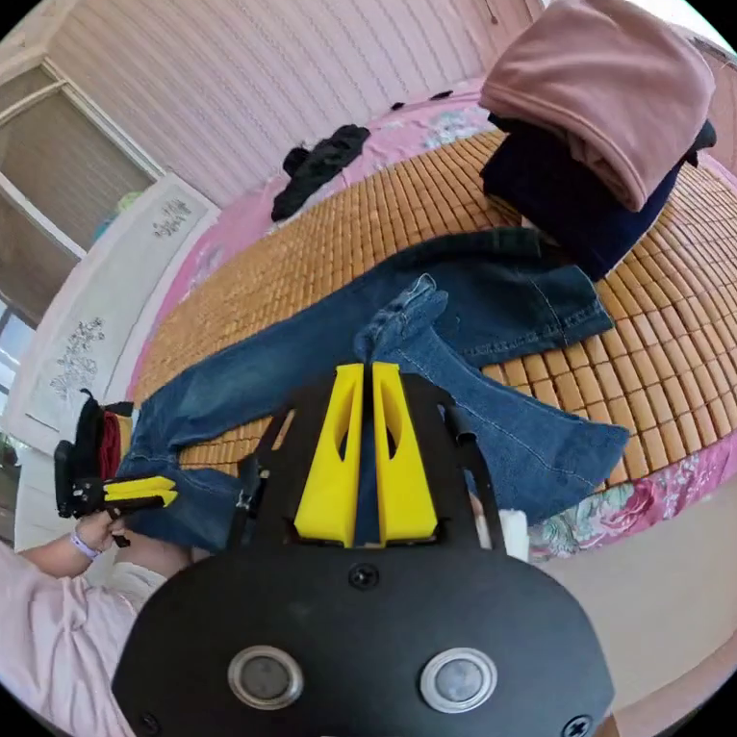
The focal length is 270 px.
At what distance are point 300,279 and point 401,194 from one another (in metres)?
0.311

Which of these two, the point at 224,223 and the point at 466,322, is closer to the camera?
the point at 466,322

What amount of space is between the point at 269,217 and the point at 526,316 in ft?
3.459

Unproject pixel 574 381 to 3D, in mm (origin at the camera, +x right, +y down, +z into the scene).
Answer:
(216, 14, 235)

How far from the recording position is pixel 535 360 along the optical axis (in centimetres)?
26.6

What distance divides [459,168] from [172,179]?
199.2 cm

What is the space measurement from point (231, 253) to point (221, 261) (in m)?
0.077

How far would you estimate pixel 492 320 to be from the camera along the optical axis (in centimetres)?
30.2

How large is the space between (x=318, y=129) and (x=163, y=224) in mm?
1155

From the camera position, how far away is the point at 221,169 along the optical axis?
1.410 metres

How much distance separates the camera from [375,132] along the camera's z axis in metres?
0.920

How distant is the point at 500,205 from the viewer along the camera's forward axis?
37.8 centimetres

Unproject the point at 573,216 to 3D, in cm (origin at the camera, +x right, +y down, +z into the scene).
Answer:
(24.2, -17.8, 23.2)

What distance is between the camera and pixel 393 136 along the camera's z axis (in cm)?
80.2

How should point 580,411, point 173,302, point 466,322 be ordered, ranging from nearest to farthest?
1. point 580,411
2. point 466,322
3. point 173,302

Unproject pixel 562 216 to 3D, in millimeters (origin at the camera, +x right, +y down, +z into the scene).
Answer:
(233, -182, 243)

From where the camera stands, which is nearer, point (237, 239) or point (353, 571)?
point (353, 571)

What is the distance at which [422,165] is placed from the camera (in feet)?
1.917

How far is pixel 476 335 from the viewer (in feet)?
1.001

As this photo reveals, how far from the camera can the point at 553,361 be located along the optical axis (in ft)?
0.837

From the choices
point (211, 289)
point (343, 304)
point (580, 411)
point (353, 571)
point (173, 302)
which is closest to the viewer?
point (353, 571)

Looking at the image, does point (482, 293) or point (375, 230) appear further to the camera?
point (375, 230)

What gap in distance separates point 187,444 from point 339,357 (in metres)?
0.426
